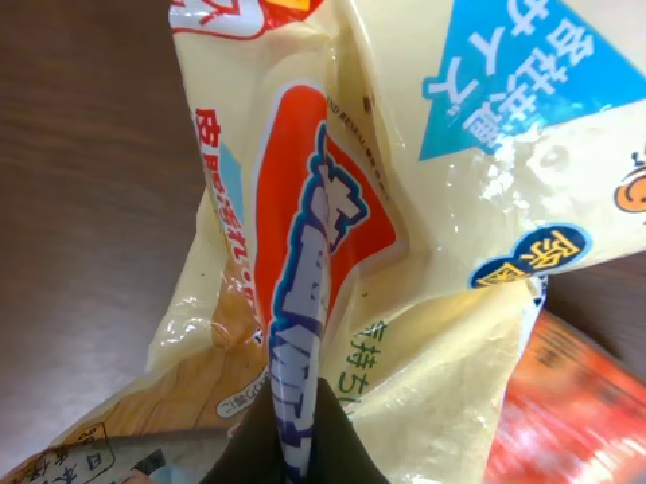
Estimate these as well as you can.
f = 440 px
Question: From where this photo was taken, how far away is pixel (438, 190)?
a: 5.1 inches
b: 11.0 inches
c: 7.5 inches
Answer: a

Question: distance from camera to pixel (559, 96)?
a: 38.8 inches
b: 19.2 inches
c: 4.7 inches
d: 9.5 inches
Answer: c

Question: Of the two, pixel (573, 296) and pixel (18, 268), which is closest to the camera?
a: pixel (18, 268)
b: pixel (573, 296)
Answer: b

